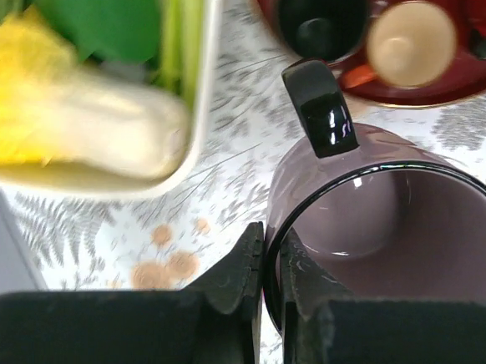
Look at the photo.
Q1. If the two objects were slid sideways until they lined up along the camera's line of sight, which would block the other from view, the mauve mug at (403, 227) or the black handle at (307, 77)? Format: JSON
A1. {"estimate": "the black handle"}

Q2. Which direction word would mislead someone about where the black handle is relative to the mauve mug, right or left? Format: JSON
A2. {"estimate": "right"}

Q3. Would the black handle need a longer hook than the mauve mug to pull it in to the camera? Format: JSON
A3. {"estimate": "no"}

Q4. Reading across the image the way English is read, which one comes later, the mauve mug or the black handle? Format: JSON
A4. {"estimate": "the mauve mug"}

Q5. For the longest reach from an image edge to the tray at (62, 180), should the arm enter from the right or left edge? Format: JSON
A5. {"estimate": "right"}

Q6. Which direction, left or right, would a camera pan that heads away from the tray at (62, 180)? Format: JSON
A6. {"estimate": "right"}

